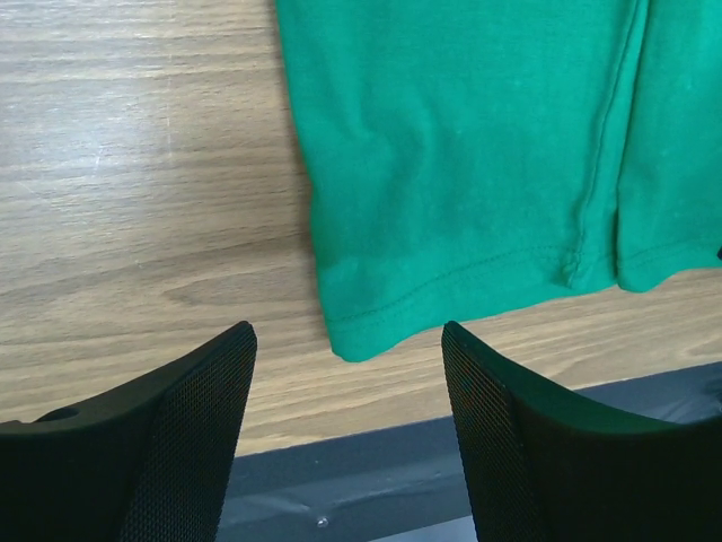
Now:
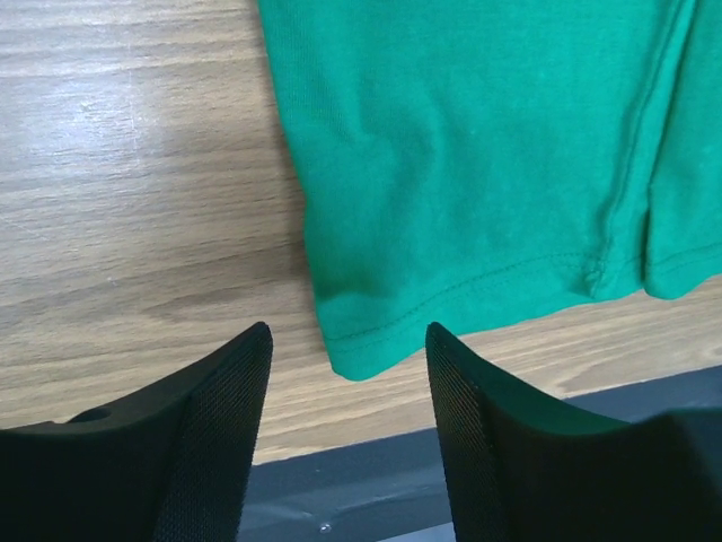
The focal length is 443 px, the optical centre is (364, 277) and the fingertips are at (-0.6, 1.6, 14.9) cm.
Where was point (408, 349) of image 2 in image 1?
[403, 333]
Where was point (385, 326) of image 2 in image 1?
[381, 309]
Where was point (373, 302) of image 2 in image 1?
[371, 285]
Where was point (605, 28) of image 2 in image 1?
[570, 45]
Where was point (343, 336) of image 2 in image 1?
[343, 318]
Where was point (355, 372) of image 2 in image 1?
[354, 352]
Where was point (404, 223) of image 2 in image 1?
[398, 212]
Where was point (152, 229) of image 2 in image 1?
[179, 216]
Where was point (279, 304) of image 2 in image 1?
[286, 290]
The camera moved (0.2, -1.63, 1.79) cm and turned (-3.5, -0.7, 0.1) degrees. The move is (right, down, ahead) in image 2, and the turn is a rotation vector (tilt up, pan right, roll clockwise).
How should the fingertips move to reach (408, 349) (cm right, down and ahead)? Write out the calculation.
Match in image 1: (403, 333)
Lens distortion: small
With the camera's turn undone = (403, 333) rotated by (3.5, 0.7, -0.1) degrees = (408, 306)
Disparity in y = 306 − 349 = -43 px
Pixels from centre = 306 − 277 = 29 px
Depth = (focal length × move down − pixels from centre × move ahead) ÷ disparity = (443 × (-1.63) − 29 × 1.79) ÷ (-43) = (-722.09 − 51.91) ÷ (-43) = -774 ÷ (-43) = 18.0 cm
Right of the camera = (x − centre x) × depth ÷ focal length = (408 − 364) × 18.0 ÷ 443 = 1.8 cm
Down from the camera = (y − centre y) × depth ÷ focal length = (349 − 277) × 18.0 ÷ 443 = 2.9 cm
From the fingertips = (right, down, depth) − fingertips = (1.8, 2.9, 18.0) − (-0.6, 1.6, 14.9) = (2.4, 1.3, 3.1) cm
Between the fingers? no
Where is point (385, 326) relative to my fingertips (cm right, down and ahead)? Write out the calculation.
Match in image 1: (381, 309)
Lens distortion: small
With the camera's turn undone = (381, 309) rotated by (3.5, 0.7, -0.1) degrees = (386, 282)
Disparity in y = 282 − 326 = -44 px
Pixels from centre = 282 − 277 = 5 px
Depth = (focal length × move down − pixels from centre × move ahead) ÷ disparity = (443 × (-1.63) − 5 × 1.79) ÷ (-44) = (-722.09 − 8.95) ÷ (-44) = -731.04 ÷ (-44) = 16.6 cm
Right of the camera = (x − centre x) × depth ÷ focal length = (385 − 364) × 16.6 ÷ 443 = 0.8 cm
Down from the camera = (y − centre y) × depth ÷ focal length = (326 − 277) × 16.6 ÷ 443 = 1.8 cm
From the fingertips = (right, down, depth) − fingertips = (0.8, 1.8, 16.6) − (-0.6, 1.6, 14.9) = (1.4, 0.2, 1.7) cm
Between the fingers? maybe
